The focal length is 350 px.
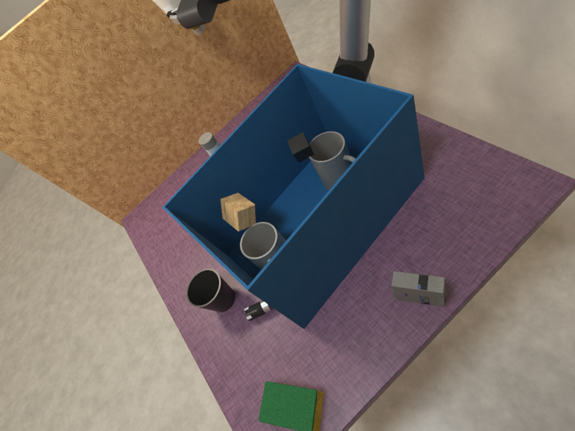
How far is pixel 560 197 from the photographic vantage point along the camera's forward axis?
58.3cm

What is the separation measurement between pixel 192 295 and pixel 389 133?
478 mm

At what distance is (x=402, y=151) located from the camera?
1.923ft

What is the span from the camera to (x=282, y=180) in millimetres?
806

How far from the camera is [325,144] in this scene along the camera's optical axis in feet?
2.419

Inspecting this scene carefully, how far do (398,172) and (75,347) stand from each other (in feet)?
6.204

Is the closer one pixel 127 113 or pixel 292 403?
pixel 292 403

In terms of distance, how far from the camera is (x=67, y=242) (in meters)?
2.274

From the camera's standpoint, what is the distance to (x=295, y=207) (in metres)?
0.787

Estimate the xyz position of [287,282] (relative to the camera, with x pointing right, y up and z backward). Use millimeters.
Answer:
(-1, -102, -528)

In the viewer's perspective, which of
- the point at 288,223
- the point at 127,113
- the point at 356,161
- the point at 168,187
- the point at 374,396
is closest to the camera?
the point at 356,161

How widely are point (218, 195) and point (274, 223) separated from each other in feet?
0.508

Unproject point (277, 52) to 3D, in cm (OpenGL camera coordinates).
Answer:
(-3.1, 48.1, -102.5)

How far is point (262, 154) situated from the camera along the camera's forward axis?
726mm

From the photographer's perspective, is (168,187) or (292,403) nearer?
(292,403)

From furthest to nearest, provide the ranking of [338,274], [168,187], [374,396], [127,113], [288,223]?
[168,187] > [127,113] > [288,223] > [338,274] > [374,396]

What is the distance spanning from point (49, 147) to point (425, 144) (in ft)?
2.787

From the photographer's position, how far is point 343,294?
644mm

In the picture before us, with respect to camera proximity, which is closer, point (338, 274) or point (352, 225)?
point (352, 225)

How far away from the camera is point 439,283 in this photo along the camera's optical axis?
52.0cm

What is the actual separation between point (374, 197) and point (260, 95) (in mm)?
616

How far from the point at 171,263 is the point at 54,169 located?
35.9 cm

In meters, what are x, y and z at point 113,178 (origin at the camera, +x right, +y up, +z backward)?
(-0.467, 0.100, -0.939)
